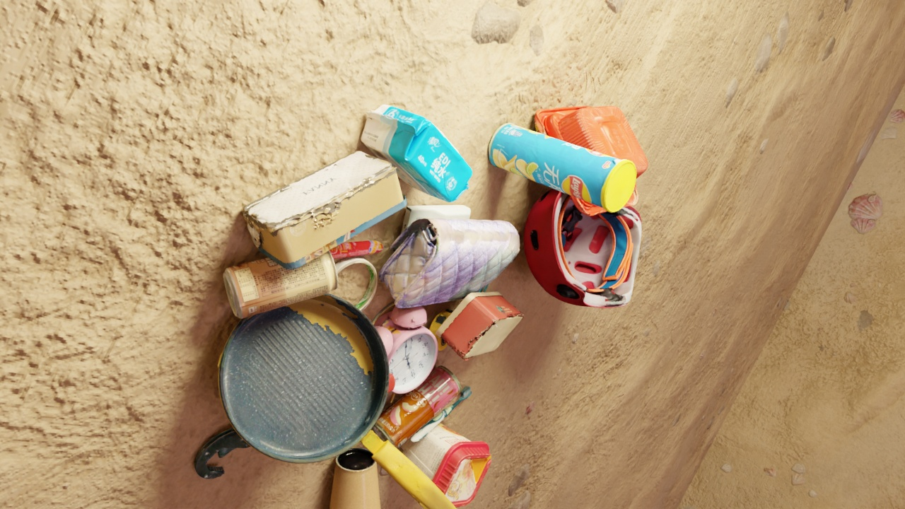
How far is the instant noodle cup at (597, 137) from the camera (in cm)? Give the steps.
Edges: (542, 109), (597, 214)
Actual span across the line of sight ≈ 18.5 cm
Apparent span = √((597 − 542)² + (214 − 109)²) = 119 px
Focal length ≈ 650 px
Distance = focal length × actual span ÷ apparent span = 650 × 18.5 ÷ 119 = 101.1 cm
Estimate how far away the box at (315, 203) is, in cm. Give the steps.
Edges: (254, 244), (396, 173)
Actual span across the line of sight ≈ 18.1 cm
Apparent span = √((396 − 254)² + (244 − 173)²) = 159 px
Distance = focal length × actual span ÷ apparent span = 650 × 18.1 ÷ 159 = 74.0 cm
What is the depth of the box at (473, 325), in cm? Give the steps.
Edges: (502, 296), (454, 351)
Actual span across the line of sight ≈ 11.3 cm
Apparent span = √((502 − 454)² + (351 − 296)²) = 73 px
Distance = focal length × actual span ÷ apparent span = 650 × 11.3 ÷ 73 = 100.6 cm
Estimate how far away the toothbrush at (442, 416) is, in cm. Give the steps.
Edges: (413, 442), (470, 387)
Actual span across the line of sight ≈ 13.3 cm
Apparent span = √((470 − 413)² + (442 − 387)²) = 79 px
Distance = focal length × actual span ÷ apparent span = 650 × 13.3 ÷ 79 = 109.4 cm
